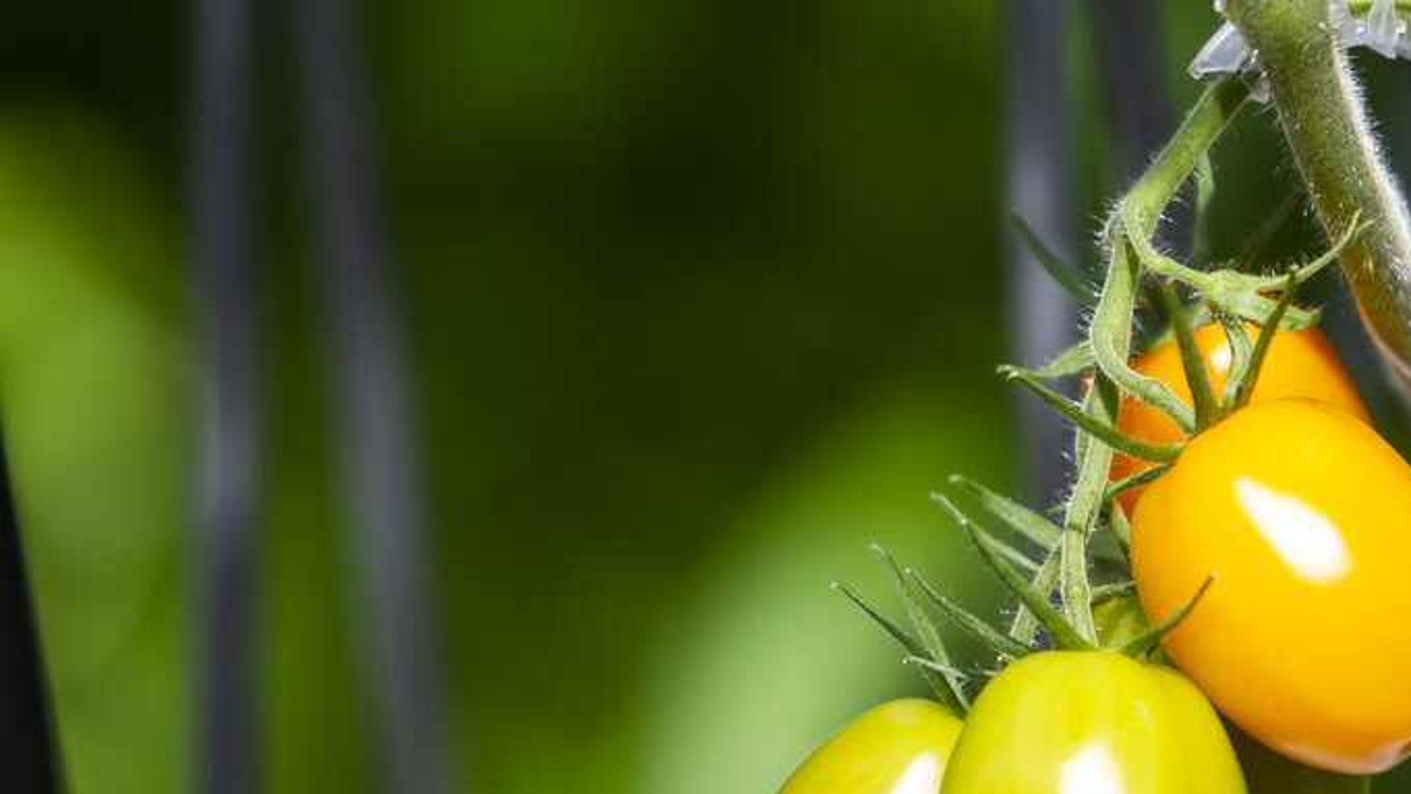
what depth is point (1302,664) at Its depth is about 25.7 centimeters.
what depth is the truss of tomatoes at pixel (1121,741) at Its depth is about 25.0 centimeters.
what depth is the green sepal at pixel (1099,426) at Its depth is about 26.1 centimeters.
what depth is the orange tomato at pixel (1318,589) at Its depth is about 26.1 centimeters.
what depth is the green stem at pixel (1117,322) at Its depth is about 26.7 centimeters.
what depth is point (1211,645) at Its depth is about 26.3 centimeters.
